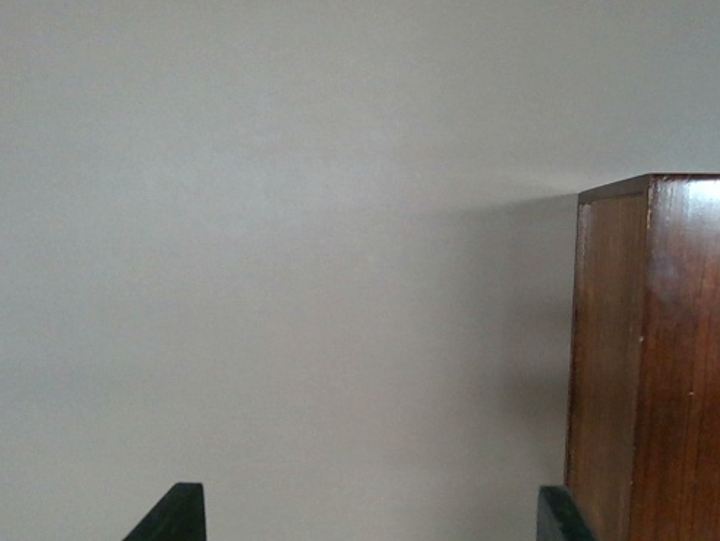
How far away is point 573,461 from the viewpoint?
0.561m

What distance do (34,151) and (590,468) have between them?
66.4 centimetres

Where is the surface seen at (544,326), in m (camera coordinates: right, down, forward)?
(0.196, 0.060, 0.586)

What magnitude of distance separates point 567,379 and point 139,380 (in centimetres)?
47.7

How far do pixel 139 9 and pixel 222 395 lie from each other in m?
0.421

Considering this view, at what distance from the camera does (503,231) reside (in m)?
0.586

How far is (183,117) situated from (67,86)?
13.1 cm

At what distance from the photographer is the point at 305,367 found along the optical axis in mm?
627

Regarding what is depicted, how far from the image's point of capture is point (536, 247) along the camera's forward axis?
58.2cm

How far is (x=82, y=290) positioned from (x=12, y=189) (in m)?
0.134

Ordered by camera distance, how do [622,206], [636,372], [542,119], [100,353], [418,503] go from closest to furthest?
[636,372] < [622,206] < [542,119] < [418,503] < [100,353]

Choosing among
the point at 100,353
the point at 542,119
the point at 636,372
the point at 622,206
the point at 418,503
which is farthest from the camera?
the point at 100,353

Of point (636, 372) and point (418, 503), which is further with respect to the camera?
point (418, 503)

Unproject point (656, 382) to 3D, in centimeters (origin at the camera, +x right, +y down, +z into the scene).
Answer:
(20.7, 7.8, 37.5)

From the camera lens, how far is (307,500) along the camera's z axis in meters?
0.637

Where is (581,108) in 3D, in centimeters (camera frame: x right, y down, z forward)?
(22.6, -16.4, 56.7)

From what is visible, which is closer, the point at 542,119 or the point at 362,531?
the point at 542,119

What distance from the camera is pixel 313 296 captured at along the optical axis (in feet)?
2.036

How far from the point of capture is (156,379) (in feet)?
2.141

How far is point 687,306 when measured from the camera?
368 mm

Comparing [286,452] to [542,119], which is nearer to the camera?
[542,119]

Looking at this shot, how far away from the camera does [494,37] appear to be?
575 mm

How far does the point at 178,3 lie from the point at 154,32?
0.040m
